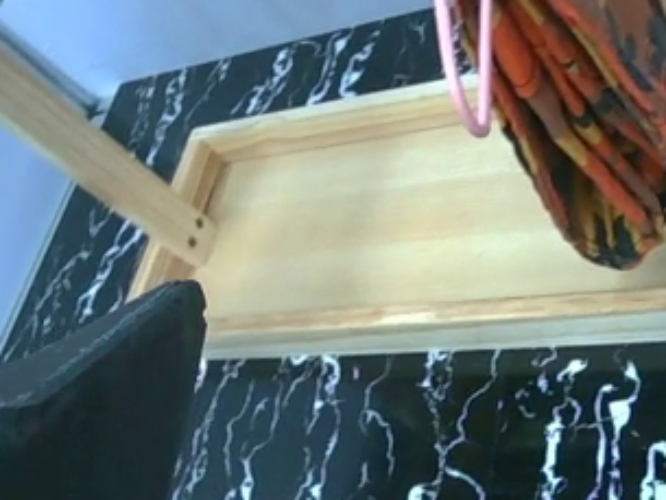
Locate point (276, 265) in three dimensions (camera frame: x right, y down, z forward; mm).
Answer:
(-50, 13, 809)

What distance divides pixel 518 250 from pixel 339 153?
23.9 centimetres

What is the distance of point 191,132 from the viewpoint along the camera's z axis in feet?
3.301

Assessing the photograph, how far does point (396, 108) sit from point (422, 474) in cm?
32.9

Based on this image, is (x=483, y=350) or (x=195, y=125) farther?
(x=195, y=125)

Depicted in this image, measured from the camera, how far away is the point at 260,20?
978 mm

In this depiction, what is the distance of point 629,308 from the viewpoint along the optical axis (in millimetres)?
545

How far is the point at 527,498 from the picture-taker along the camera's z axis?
574 millimetres

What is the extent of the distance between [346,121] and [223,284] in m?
0.193

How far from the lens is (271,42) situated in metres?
1.008

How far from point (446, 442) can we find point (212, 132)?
425 millimetres

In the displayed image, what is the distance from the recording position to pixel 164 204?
2.708 feet

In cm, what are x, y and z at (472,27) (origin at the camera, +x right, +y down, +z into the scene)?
(5.8, -9.2, 34.5)

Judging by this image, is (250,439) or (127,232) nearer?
(250,439)

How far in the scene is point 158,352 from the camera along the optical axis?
0.433 ft

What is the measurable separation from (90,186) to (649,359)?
48.5cm

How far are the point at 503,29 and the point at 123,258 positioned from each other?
667mm

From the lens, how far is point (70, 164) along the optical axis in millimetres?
747

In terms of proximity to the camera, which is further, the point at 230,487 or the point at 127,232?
the point at 127,232

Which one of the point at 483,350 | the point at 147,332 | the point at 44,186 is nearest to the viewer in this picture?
the point at 147,332

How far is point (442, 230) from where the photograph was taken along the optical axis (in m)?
0.721

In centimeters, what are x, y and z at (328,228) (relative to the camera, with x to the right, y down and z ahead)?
(-0.2, -2.1, 79.5)

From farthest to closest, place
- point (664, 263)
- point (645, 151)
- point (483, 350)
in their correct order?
1. point (483, 350)
2. point (664, 263)
3. point (645, 151)
